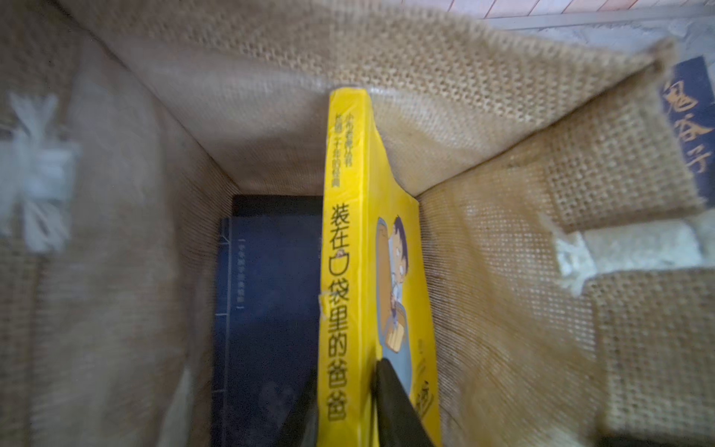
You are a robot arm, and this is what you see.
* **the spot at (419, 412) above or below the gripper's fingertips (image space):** below
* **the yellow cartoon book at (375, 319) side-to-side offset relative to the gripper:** 0.8 centimetres to the right
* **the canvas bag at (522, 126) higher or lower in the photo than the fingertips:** higher
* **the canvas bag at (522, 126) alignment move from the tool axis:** 6.1 centimetres to the right, 7.8 centimetres up
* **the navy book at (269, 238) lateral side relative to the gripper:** left
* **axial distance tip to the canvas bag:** 3.3 centimetres
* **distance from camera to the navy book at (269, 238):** 19.1 centimetres
